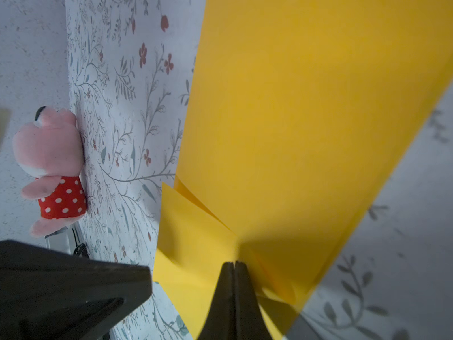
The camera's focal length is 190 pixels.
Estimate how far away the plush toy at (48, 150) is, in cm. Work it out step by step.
Actual span ≈ 19.0 cm
Edge pixels: (40, 107), (62, 227)
Span in the image = √((62 − 40)² + (227 − 107)²) = 122 px
Distance = focal length × actual span / span in the image = 190 × 19.0 / 122 = 29.6 cm
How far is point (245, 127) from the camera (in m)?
0.09
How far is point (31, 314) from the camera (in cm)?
8.2
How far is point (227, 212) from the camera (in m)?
0.10
